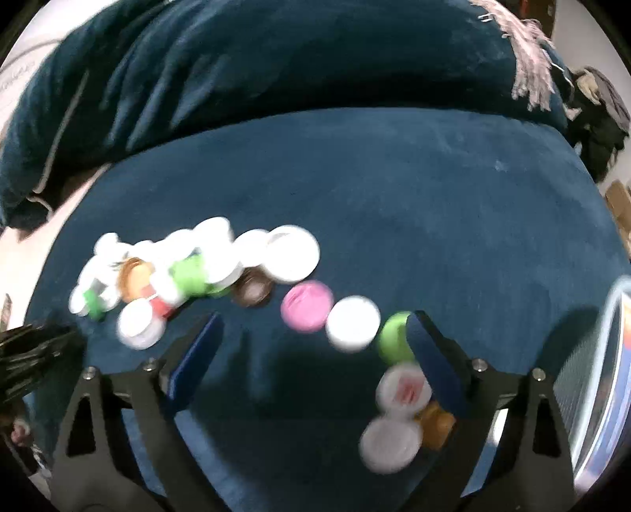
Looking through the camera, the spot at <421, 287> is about 16.6 centimetres away.
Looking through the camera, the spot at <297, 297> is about 16.1 centimetres away.
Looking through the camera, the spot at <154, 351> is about 14.9 centimetres away.
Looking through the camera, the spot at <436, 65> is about 24.5 centimetres away.
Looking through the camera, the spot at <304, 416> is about 12.5 centimetres away.
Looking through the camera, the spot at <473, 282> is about 16.3 centimetres away.
